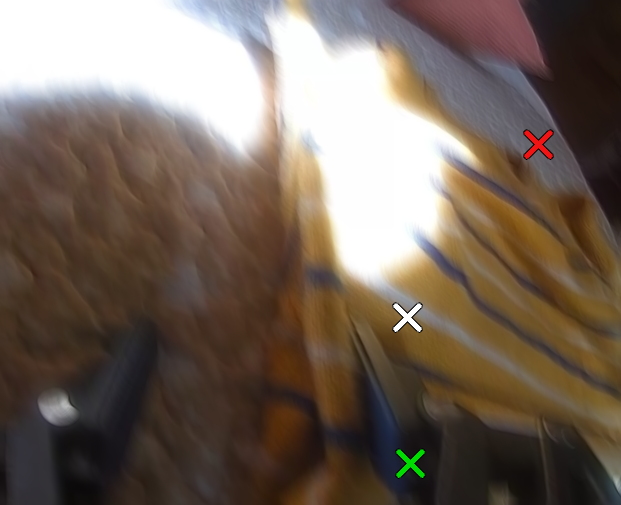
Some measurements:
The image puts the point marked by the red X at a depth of 0.523 meters.
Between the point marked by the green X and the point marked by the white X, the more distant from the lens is the point marked by the white X.
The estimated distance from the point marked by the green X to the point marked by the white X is 0.074 meters.
